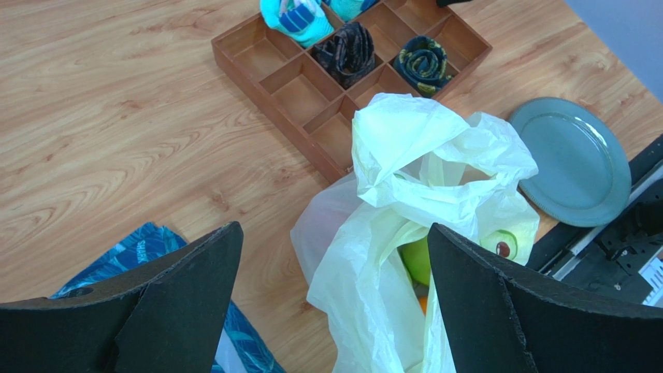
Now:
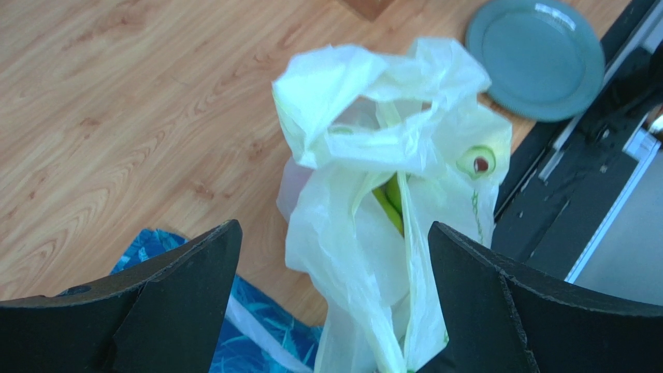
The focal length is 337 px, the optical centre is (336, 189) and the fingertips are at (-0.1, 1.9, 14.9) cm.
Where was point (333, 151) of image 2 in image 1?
[397, 194]
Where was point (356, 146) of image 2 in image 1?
[418, 195]
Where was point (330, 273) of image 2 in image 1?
[358, 320]
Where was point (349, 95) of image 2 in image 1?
[428, 143]
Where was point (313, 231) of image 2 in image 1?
[350, 270]
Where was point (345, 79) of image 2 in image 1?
[427, 127]
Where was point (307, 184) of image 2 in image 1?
[349, 220]
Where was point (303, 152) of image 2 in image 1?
[371, 186]
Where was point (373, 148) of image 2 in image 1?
[433, 202]
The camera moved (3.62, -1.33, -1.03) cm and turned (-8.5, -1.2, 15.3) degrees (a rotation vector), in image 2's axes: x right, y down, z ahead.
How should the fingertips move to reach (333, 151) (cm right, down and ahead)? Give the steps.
In image 1: (397, 194)
Lens distortion: small
Corrected for the turn = (397, 194) rotated by (8.5, 1.2, -15.3) degrees = (397, 127)
Parallax in x = 397 - 333 = 64 px
Pixels from centre = 397 - 336 = 61 px
Depth = (focal length * move right - pixels from centre * move ahead) / parallax = (337 * 3.62 - 61 * (-1.03)) / 64 = (1219.94 - (-62.83)) / 64 = 1282.77 / 64 = 20.0 cm
Right of the camera = (x - centre x) * depth / focal length = (333 - 336) * 20.0 / 337 = -0.2 cm
Down from the camera = (y - centre y) * depth / focal length = (151 - 189) * 20.0 / 337 = -2.3 cm
From the fingertips = (right, down, depth) - fingertips = (-0.2, -2.3, 20.0) - (-0.1, 1.9, 14.9) = (-0.1, -4.2, 5.1) cm
Between the fingers? no
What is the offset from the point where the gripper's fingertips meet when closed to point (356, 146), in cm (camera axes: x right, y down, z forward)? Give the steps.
In image 1: (418, 195)
Lens distortion: small
Corrected for the turn = (418, 195) rotated by (8.5, 1.2, -15.3) degrees = (419, 122)
Parallax in x = 419 - 356 = 63 px
Pixels from centre = 419 - 336 = 83 px
Depth = (focal length * move right - pixels from centre * move ahead) / parallax = (337 * 3.62 - 83 * (-1.03)) / 63 = (1219.94 - (-85.49)) / 63 = 1305.43 / 63 = 20.7 cm
Right of the camera = (x - centre x) * depth / focal length = (356 - 336) * 20.7 / 337 = 1.2 cm
Down from the camera = (y - centre y) * depth / focal length = (146 - 189) * 20.7 / 337 = -2.6 cm
From the fingertips = (right, down, depth) - fingertips = (1.2, -2.6, 20.7) - (-0.1, 1.9, 14.9) = (1.3, -4.5, 5.8) cm
Between the fingers? no
